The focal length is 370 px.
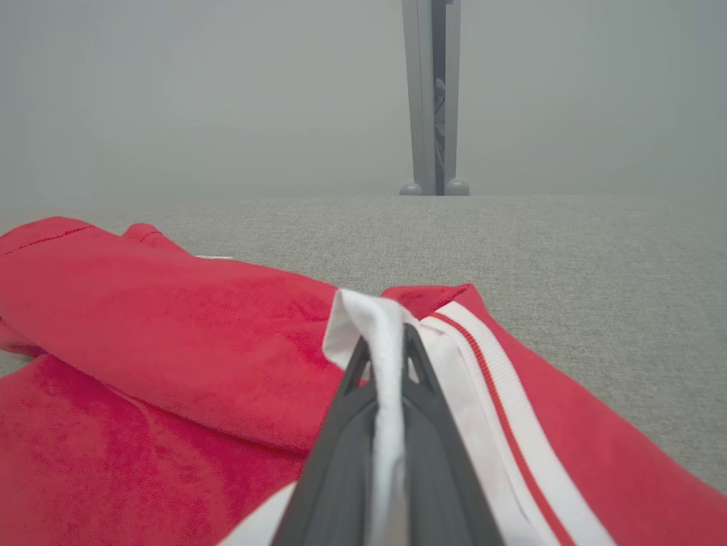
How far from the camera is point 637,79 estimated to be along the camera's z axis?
1.544 feet

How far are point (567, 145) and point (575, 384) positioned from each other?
0.52 m

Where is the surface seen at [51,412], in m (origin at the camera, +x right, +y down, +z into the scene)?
(-0.122, 0.055, 0.145)

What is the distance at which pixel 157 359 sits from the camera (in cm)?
14.6

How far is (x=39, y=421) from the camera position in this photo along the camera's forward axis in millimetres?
141

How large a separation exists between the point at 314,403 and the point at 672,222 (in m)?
0.28

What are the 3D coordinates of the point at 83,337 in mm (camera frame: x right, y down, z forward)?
(-117, 27, 158)

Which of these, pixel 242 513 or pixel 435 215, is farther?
pixel 435 215

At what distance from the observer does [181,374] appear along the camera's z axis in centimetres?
13.9

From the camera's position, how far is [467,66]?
51.4 cm

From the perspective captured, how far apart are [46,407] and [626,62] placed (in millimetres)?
641

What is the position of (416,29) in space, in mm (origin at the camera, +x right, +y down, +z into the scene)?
(69, -311, 497)

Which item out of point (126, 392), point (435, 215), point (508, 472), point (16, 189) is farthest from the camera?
point (16, 189)

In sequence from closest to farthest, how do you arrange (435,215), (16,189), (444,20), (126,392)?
(126,392) < (435,215) < (444,20) < (16,189)

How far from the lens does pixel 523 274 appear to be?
0.710 feet

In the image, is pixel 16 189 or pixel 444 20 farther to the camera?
pixel 16 189

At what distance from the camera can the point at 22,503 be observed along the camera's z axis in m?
0.12

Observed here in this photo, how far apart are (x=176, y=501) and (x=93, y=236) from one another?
0.570 feet

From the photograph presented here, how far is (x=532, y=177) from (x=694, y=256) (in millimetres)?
400

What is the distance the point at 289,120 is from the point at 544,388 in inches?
22.51

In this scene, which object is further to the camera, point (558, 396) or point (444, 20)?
point (444, 20)

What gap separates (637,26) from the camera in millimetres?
439

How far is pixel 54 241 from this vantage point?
0.21m
